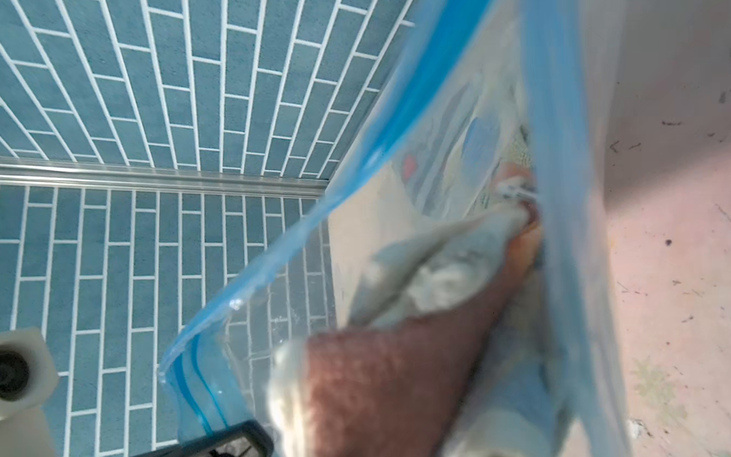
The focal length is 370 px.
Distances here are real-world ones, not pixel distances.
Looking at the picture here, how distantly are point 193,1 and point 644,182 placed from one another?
466mm

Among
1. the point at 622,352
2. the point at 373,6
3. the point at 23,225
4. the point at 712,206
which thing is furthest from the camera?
the point at 23,225

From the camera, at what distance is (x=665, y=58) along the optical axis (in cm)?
20.9

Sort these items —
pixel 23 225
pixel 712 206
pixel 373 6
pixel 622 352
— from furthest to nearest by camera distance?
pixel 23 225 → pixel 373 6 → pixel 622 352 → pixel 712 206

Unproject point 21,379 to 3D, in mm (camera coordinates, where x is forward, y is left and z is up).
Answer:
(141, 136, -56)

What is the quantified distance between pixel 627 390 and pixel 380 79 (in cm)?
49.6

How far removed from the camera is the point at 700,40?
0.19 m

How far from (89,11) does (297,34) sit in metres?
0.23

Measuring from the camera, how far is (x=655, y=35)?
21.4 centimetres

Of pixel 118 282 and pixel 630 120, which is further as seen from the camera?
pixel 118 282

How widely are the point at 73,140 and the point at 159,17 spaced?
31.4 cm

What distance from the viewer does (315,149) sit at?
2.411ft

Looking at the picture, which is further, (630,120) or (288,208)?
(288,208)

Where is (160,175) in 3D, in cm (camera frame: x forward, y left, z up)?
(73.6, 40.4, 9.3)

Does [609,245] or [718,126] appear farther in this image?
[609,245]

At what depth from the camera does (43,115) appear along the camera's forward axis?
56.4 centimetres

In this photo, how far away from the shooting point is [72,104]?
1.806 ft

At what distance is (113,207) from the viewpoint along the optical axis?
0.71 m

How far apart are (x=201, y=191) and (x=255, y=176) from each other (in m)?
0.11

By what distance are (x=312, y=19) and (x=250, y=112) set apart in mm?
196

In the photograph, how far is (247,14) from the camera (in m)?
0.46

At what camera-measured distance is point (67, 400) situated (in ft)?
1.92

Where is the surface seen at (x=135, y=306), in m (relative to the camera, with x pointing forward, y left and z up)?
(0.665, 0.422, -0.136)
